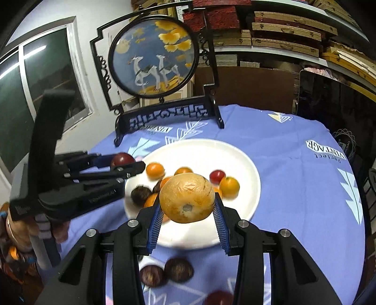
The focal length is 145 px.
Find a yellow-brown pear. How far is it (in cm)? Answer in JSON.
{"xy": [187, 197], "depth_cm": 9.5}
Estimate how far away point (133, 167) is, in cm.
17.3
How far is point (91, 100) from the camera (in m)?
1.06
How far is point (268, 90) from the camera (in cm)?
86.8
